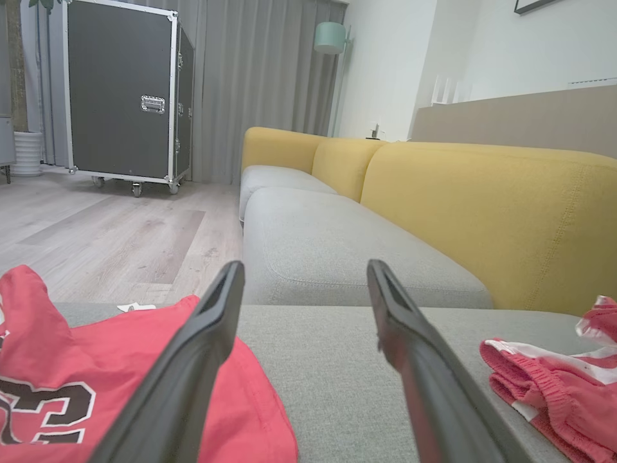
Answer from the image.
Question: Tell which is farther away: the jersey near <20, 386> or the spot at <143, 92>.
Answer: spot at <143, 92>

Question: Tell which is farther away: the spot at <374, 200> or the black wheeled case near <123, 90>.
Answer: black wheeled case near <123, 90>

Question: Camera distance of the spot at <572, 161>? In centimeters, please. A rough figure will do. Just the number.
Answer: 70

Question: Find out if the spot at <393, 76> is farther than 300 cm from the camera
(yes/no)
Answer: no

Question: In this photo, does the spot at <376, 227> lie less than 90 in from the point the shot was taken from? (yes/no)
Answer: yes

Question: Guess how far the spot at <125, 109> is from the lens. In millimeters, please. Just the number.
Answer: 2192

